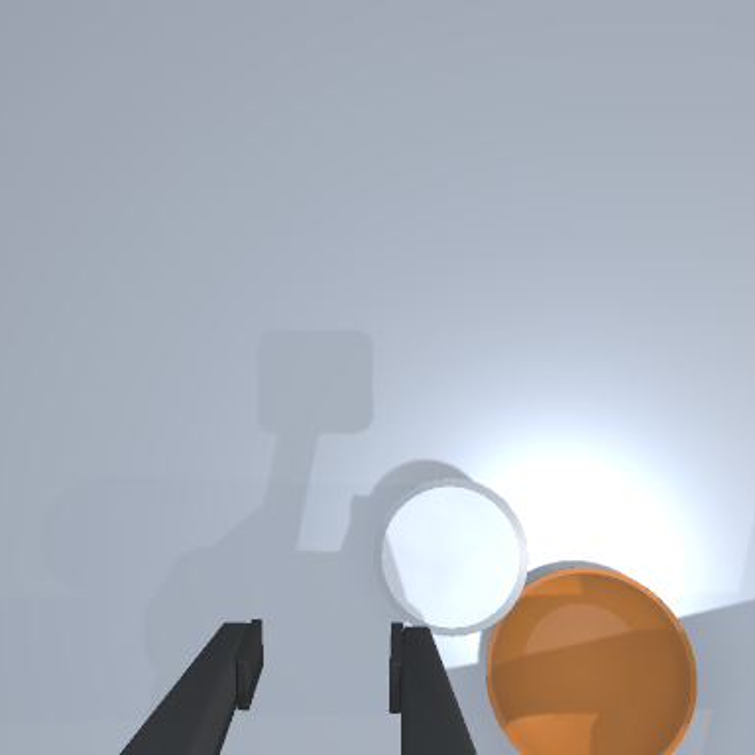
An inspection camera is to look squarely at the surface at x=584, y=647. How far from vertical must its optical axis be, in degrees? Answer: 0
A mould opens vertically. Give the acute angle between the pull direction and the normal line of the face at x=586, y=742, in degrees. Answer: 31
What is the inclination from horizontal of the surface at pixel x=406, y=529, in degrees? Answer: 0
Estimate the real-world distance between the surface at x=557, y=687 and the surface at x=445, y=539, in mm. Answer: 154
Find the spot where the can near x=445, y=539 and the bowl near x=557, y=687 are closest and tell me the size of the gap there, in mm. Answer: 7
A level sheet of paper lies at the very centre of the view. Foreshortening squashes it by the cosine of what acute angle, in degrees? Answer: 13
